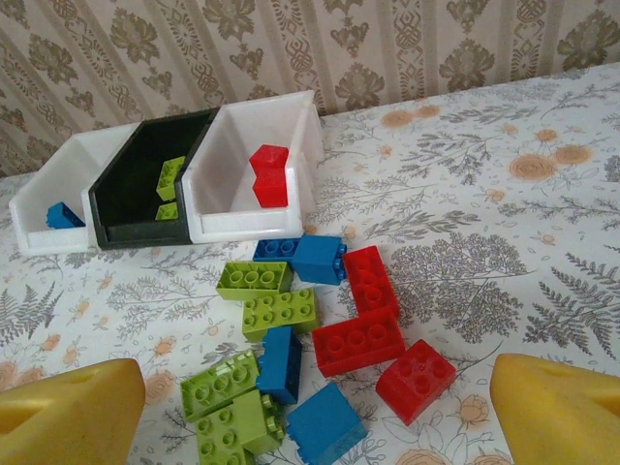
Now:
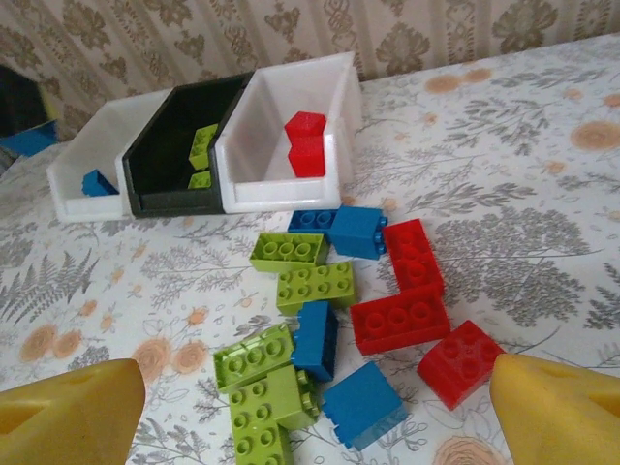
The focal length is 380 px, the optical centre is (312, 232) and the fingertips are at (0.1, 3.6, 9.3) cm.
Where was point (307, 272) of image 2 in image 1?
[271, 299]
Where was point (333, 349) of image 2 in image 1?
[297, 372]
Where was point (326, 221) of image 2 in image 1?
[290, 249]
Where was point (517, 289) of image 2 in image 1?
[465, 308]
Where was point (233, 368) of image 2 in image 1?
[200, 396]
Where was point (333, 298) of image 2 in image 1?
[296, 324]
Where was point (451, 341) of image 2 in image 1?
[406, 360]
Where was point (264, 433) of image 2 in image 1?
[230, 459]
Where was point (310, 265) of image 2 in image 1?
[274, 292]
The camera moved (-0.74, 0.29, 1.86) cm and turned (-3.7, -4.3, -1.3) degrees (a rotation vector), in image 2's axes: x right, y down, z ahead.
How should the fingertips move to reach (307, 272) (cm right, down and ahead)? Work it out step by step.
Match in image 1: (271, 299)
Lens distortion: small
With the camera's turn undone = (271, 299) rotated by (3.7, 4.3, 1.3) degrees = (299, 273)
Shift in x = 299 − 307 = -8 px, too small to triangulate
Depth by eye ≈ 30.7 cm
Right of the camera = (x − centre x) × depth / focal length = (307 − 312) × 30.7 / 380 = -0.4 cm
Down from the camera = (y − centre y) × depth / focal length = (272 − 232) × 30.7 / 380 = 3.2 cm
From the fingertips = (right, down, depth) − fingertips = (-0.4, 3.2, 30.7) − (0.1, 3.6, 9.3) = (-0.5, -0.4, 21.4) cm
Is that point where the fingertips would close? no
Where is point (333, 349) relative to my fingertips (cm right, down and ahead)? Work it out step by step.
Match in image 1: (297, 372)
Lens distortion: small, but the point shifts too little to triangulate reliably
Depth by eye ≈ 27.8 cm
Right of the camera = (x − centre x) × depth / focal length = (333 − 312) × 27.8 / 380 = 1.5 cm
Down from the camera = (y − centre y) × depth / focal length = (349 − 232) × 27.8 / 380 = 8.6 cm
From the fingertips = (right, down, depth) − fingertips = (1.5, 8.6, 27.8) − (0.1, 3.6, 9.3) = (1.4, 5.0, 18.5) cm
Is that point where the fingertips would close? no
